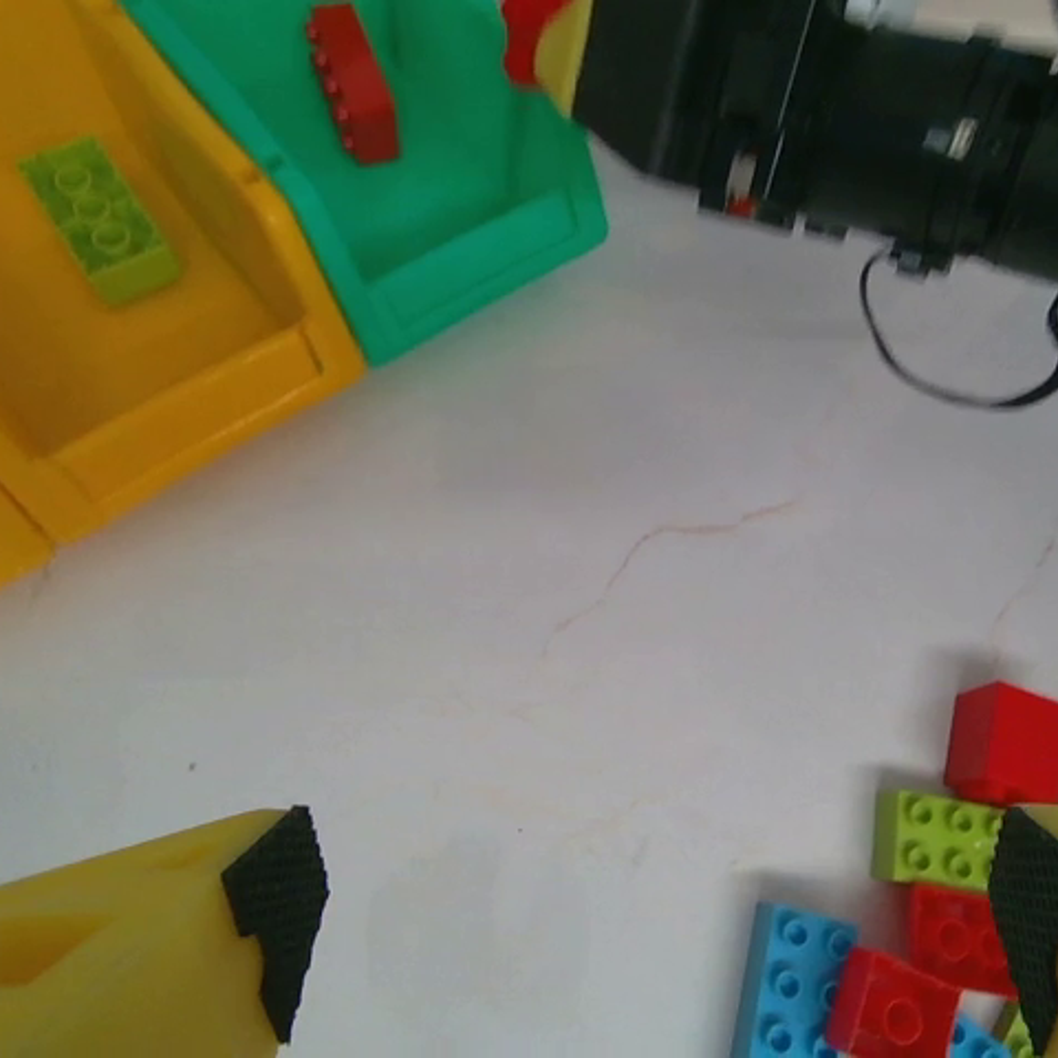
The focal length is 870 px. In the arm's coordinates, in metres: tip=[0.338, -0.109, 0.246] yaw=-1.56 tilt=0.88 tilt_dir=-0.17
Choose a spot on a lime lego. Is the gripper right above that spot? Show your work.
Lime lego: at (102, 212)
Spot straight below the gripper: (512, 887)
Gap right in the image ≈ -0.174 m
Gap up in the image ≈ 0.243 m
Image right, in the arm's axes = (cos(yaw), sin(yaw)) = (cos(-1.56), sin(-1.56)) = (0.011, -1.000)
Image up, in the arm's axes = (-sin(yaw), cos(yaw)) = (1.000, 0.011)
Move = gap right * image right + gap up * image up = -0.174 * (0.011, -1.000) + 0.243 * (1.000, 0.011) = (0.241, 0.177) m
Target = tip + move = (0.338, -0.109) + (0.241, 0.177) = (0.579, 0.068) m
Length of the move = sqrt(0.241^2 + 0.177^2) = 0.299 m
Lined up (within 0.02 m)? 0.299 >= 0.02, so no
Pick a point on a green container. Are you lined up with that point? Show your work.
Green container: at (483, 232)
Spot straight below the gripper: (512, 887)
Gap right in the image ≈ -0.027 m
Gap up in the image ≈ 0.235 m
Image right, in the arm's axes = (cos(yaw), sin(yaw)) = (cos(-1.56), sin(-1.56)) = (0.011, -1.000)
Image up, in the arm's axes = (-sin(yaw), cos(yaw)) = (1.000, 0.011)
Move = gap right * image right + gap up * image up = -0.027 * (0.011, -1.000) + 0.235 * (1.000, 0.011) = (0.235, 0.030) m
Target = tip + move = (0.338, -0.109) + (0.235, 0.030) = (0.573, -0.079) m
Length of the move = sqrt(0.235^2 + 0.030^2) = 0.237 m
Lined up (within 0.02 m)? 0.237 >= 0.02, so no
